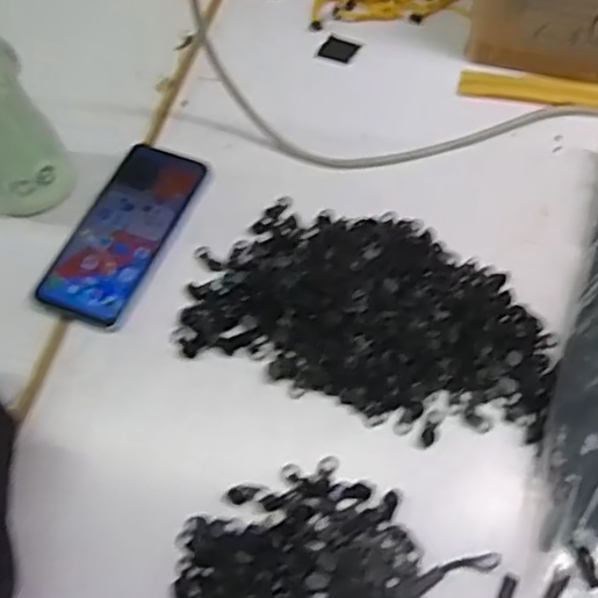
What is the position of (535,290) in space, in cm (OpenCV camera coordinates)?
(18.6, -0.7, 53.2)

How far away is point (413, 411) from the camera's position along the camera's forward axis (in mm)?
500

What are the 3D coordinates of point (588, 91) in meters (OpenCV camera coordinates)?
(0.275, -0.197, 0.626)

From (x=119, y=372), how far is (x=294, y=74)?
0.322 m

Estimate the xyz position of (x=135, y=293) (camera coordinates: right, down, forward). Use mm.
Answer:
(-122, -6, 559)

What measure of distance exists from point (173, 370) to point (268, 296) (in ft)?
0.283

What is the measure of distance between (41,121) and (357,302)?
28.4 cm

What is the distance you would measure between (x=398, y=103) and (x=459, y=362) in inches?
11.13

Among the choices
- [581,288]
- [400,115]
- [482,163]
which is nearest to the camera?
[581,288]

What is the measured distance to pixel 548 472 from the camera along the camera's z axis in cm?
45.8

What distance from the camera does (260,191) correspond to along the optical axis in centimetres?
59.4

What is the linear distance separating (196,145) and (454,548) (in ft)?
1.261

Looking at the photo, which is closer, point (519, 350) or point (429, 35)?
point (519, 350)

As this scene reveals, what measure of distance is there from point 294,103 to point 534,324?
1.007 ft

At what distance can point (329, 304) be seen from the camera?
523 mm

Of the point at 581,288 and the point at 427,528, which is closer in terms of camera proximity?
the point at 427,528

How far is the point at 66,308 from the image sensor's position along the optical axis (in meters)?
0.562

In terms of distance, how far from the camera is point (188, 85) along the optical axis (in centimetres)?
66.0

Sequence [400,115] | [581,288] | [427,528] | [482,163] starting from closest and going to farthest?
[427,528]
[581,288]
[482,163]
[400,115]

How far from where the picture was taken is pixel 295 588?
449mm

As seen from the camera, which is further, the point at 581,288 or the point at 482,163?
the point at 482,163

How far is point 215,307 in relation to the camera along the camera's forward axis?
1.802ft

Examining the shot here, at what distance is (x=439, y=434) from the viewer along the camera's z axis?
0.493 metres
